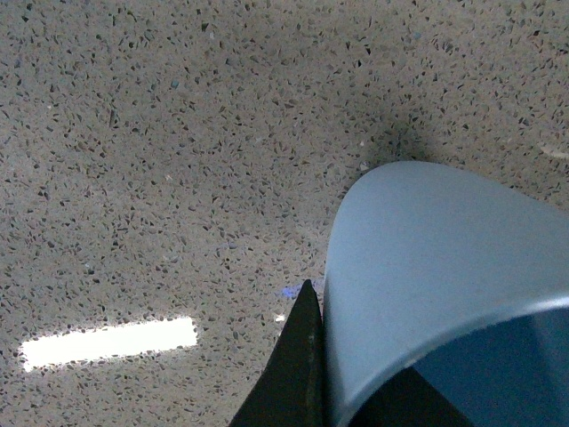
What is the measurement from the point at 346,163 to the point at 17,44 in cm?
14.0

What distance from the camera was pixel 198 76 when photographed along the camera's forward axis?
14.3 cm

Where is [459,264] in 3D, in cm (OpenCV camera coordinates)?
(3.2, 0.8, 6.4)

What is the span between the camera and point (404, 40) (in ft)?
0.471

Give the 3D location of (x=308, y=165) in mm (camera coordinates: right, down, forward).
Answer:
(11, -23, 153)

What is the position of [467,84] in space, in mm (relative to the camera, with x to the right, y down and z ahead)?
(77, -57, 148)

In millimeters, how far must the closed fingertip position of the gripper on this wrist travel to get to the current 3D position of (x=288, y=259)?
62

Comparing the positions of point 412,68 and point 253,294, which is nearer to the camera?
point 412,68

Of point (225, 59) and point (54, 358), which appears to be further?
point (54, 358)

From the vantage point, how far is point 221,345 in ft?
0.563

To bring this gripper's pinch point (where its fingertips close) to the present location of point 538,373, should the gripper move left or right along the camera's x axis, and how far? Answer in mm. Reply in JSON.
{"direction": "right", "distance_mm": 67}

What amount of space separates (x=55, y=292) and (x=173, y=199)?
71 millimetres

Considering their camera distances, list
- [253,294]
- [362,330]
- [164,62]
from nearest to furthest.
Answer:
1. [362,330]
2. [164,62]
3. [253,294]

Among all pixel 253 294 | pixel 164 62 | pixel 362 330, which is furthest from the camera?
pixel 253 294

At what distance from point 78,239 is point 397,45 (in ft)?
0.524

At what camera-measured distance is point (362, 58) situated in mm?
144

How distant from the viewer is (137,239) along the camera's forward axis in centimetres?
15.8

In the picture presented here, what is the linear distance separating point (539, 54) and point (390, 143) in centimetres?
7.1

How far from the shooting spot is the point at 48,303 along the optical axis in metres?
0.163

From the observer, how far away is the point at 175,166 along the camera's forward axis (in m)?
0.151

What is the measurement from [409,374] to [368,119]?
0.111 metres

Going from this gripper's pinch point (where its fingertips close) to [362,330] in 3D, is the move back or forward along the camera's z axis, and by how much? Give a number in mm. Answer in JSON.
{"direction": "back", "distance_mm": 36}

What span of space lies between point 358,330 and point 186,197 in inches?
4.30

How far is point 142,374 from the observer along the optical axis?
0.173m

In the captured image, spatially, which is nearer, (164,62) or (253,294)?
(164,62)

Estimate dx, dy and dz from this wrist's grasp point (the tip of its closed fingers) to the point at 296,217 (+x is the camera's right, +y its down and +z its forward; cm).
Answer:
(-0.3, -2.2, 5.7)

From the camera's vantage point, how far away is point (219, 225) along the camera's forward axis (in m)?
0.158
